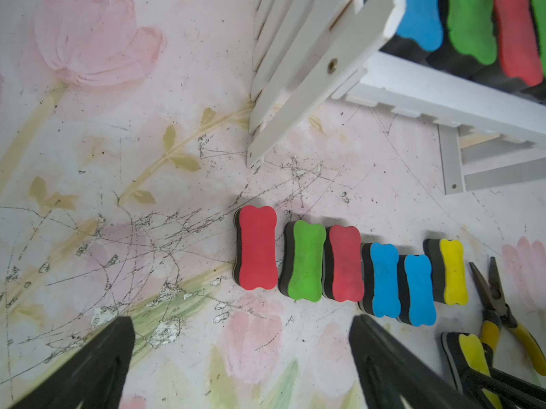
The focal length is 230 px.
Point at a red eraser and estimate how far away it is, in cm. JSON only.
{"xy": [255, 247], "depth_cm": 21.1}
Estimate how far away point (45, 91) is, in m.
0.202
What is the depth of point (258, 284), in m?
0.207
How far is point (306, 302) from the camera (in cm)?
23.8
